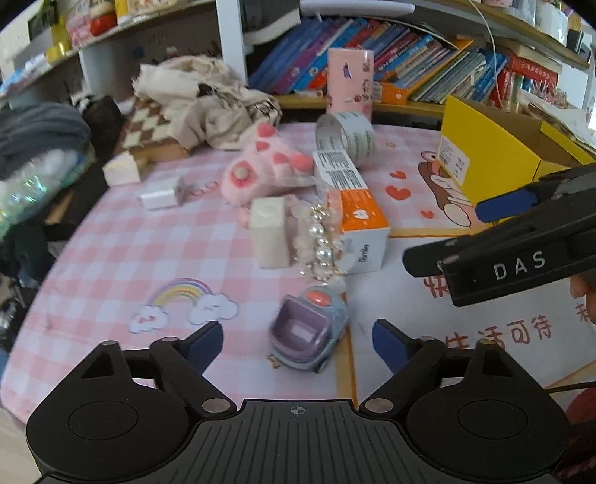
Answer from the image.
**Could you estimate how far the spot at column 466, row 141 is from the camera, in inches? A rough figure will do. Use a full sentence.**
The spot at column 466, row 141 has a depth from the camera of 12 in.

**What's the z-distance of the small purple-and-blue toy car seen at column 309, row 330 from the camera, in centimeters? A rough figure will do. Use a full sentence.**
The estimated depth of the small purple-and-blue toy car seen at column 309, row 330 from the camera is 17 cm.

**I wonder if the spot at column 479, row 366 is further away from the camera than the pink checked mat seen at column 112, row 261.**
No.

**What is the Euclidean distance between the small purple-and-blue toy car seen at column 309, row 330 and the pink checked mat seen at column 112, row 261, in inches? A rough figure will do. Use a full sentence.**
The real-world distance between the small purple-and-blue toy car seen at column 309, row 330 and the pink checked mat seen at column 112, row 261 is approximately 10 in.

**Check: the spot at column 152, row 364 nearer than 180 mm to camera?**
Yes.

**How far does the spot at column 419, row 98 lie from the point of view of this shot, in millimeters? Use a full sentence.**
In camera coordinates, the spot at column 419, row 98 has a depth of 537 mm.

